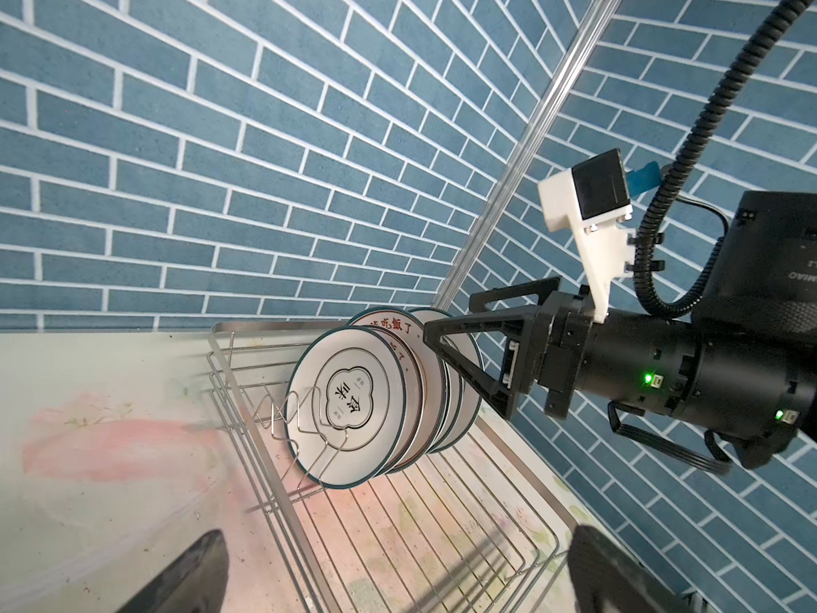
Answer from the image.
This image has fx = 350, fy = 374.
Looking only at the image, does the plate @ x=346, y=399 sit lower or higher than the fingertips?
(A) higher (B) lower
(A)

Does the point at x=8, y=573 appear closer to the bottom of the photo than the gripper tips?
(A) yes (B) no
(A)

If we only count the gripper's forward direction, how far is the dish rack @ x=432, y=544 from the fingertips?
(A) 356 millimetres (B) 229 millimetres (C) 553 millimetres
(B)

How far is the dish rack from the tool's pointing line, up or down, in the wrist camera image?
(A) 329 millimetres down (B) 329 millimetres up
(A)

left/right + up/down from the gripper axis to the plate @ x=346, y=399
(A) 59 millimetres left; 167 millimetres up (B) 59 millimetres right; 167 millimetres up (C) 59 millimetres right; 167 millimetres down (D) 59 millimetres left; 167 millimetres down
(D)

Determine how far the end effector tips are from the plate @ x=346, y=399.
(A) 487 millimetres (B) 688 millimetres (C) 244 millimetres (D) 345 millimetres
(D)

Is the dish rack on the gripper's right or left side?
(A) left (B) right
(B)

